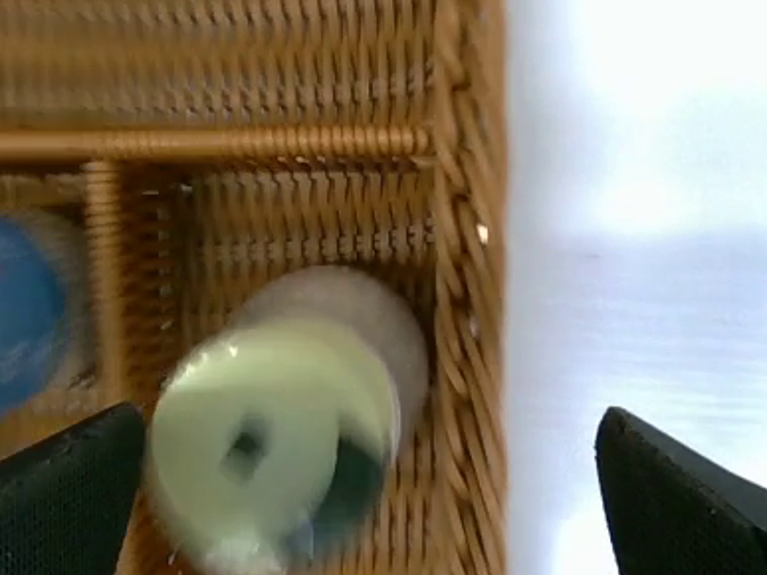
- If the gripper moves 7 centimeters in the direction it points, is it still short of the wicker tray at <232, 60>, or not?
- yes
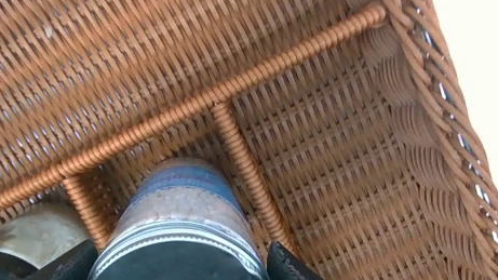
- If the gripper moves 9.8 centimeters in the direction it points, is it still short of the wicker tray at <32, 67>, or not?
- yes
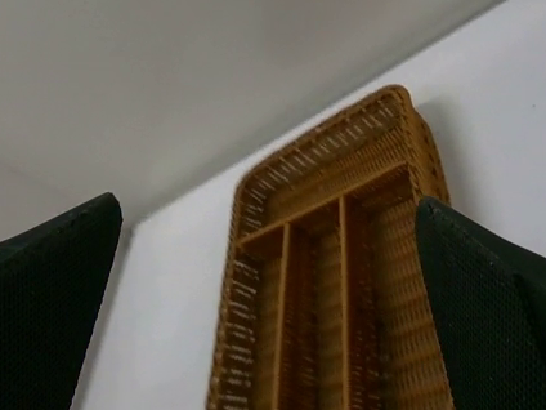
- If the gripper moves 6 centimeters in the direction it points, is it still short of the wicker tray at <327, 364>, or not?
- yes
